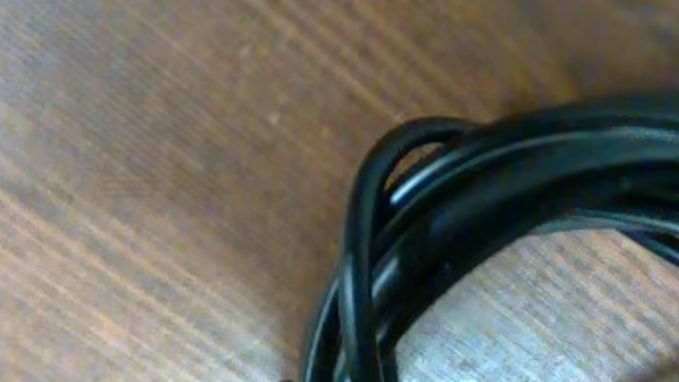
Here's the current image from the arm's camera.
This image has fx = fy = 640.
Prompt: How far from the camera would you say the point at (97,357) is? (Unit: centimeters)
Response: 10.1 centimeters.

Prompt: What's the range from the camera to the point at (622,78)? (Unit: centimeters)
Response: 8.8 centimeters.

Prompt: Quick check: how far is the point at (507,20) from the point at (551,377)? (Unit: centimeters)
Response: 5.7 centimeters.

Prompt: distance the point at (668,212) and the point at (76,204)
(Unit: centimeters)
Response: 8.5 centimeters.

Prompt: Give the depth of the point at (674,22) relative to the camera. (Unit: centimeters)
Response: 8.6 centimeters.

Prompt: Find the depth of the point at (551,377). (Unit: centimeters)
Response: 10.3 centimeters.

